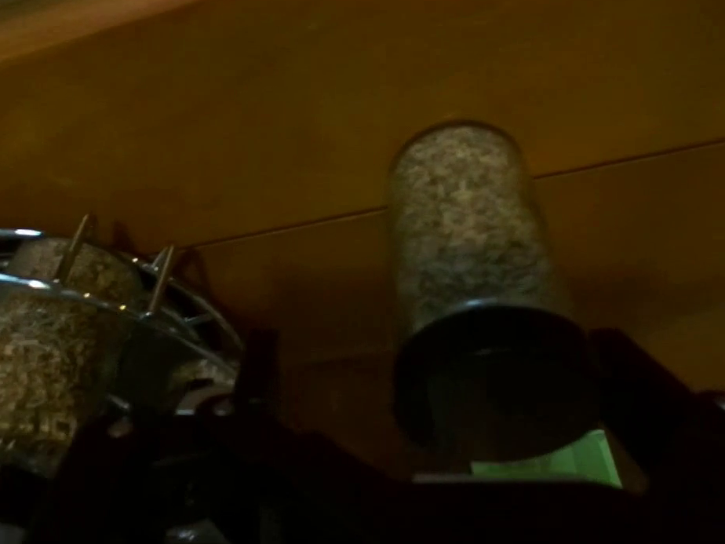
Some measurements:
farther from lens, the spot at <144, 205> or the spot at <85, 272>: The spot at <144, 205>
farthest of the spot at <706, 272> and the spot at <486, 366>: The spot at <706, 272>
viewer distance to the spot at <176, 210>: 20.0 centimeters
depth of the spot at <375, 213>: 20.0 centimeters
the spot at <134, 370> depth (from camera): 18.6 centimeters
